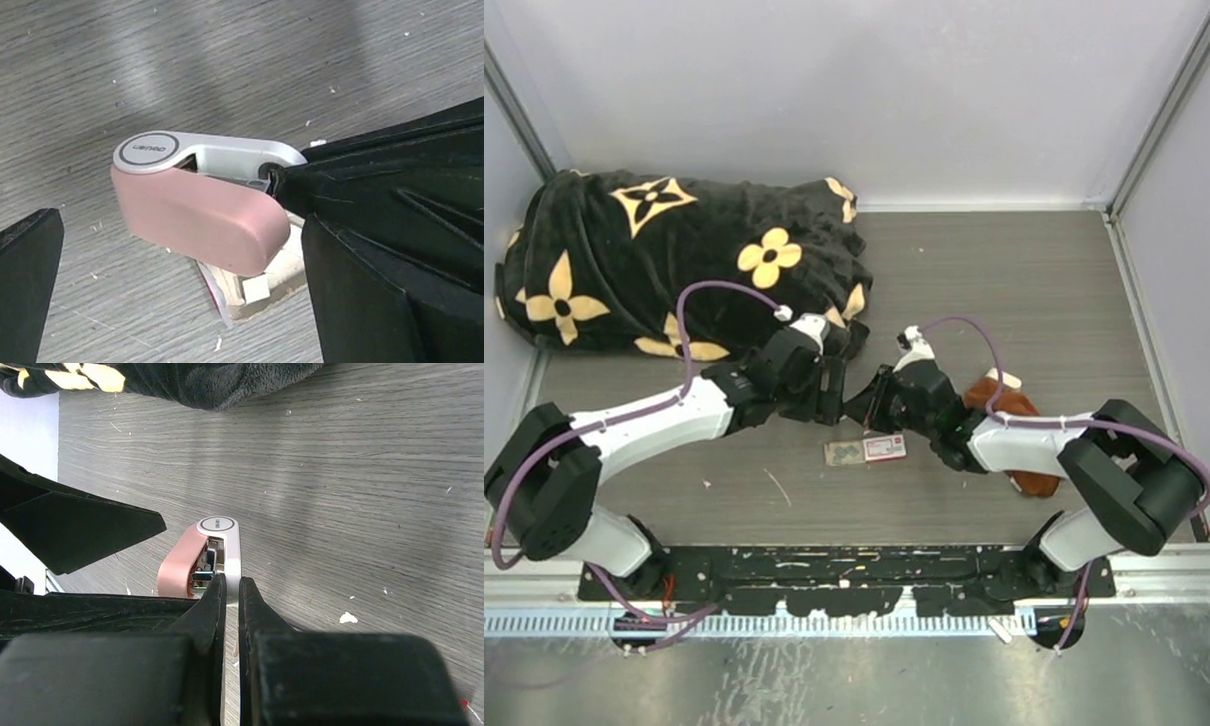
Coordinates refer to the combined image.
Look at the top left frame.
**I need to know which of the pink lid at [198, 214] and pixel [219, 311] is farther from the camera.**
Pixel [219, 311] is farther.

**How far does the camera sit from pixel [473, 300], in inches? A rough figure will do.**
Looks like 3 inches.

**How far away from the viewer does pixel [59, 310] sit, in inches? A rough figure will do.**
Close to 8 inches.

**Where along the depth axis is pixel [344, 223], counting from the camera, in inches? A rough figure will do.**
Looks like 6 inches.

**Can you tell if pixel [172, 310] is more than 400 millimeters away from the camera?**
no

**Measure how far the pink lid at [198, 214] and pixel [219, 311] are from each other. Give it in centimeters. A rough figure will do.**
Straight line: 11 centimeters.

